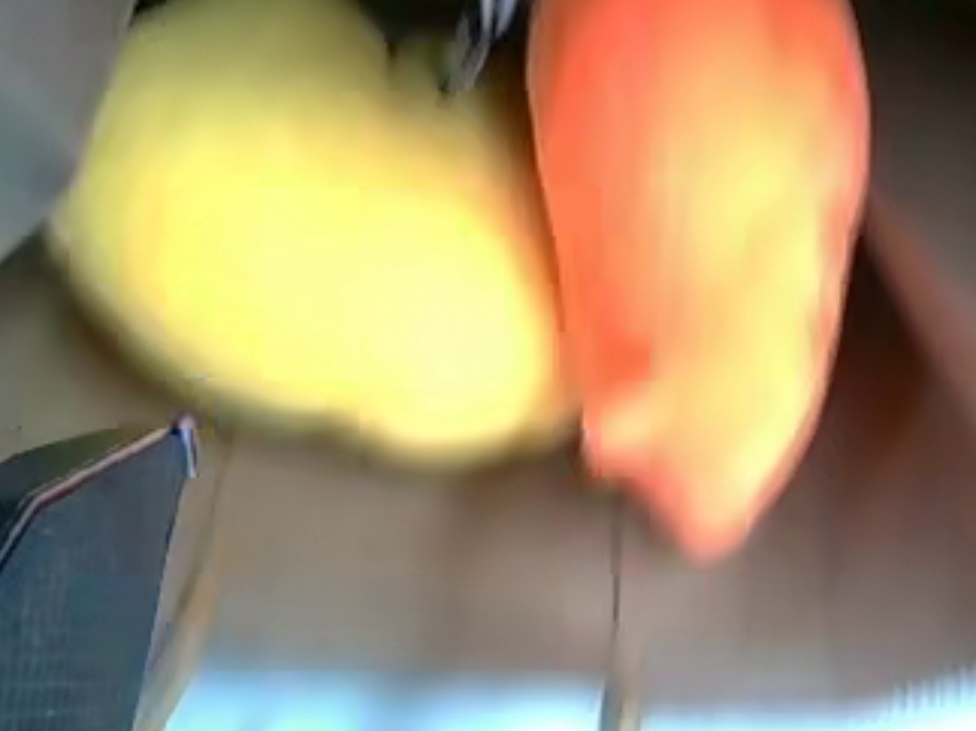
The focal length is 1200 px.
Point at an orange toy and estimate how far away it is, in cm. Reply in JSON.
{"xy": [705, 182], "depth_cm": 15.8}
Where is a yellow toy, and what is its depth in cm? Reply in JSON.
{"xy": [297, 255], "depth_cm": 16.5}
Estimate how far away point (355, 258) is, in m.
0.17
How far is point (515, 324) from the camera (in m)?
0.17
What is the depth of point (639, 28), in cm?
16.3
